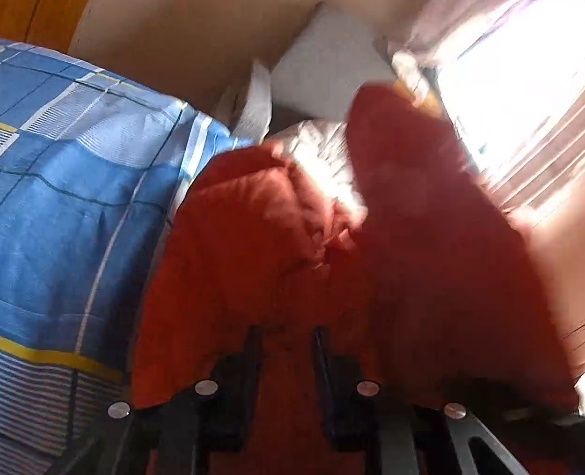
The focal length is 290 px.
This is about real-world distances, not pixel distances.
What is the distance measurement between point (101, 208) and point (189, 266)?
0.096 meters

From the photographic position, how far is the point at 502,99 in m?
1.162

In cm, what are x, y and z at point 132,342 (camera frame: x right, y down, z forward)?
(-8.1, 5.2, 12.2)

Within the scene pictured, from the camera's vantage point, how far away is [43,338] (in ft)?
0.305

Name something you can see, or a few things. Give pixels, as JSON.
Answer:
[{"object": "bright window", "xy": [519, 91]}]

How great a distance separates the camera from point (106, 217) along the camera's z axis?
0.529 ft

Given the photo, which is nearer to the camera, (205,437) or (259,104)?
(205,437)

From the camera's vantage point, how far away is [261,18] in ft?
3.047

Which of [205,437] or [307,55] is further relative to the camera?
[307,55]

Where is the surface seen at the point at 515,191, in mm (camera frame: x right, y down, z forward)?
(1320, -311, 1324)

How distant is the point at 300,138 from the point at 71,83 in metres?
0.561

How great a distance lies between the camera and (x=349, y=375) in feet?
0.276

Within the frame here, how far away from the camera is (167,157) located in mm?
233

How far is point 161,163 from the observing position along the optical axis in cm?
22.4

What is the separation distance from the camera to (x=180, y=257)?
13.0 cm

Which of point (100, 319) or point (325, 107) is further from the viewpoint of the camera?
point (325, 107)

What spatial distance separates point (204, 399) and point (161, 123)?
0.277 m

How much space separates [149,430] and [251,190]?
0.403 ft
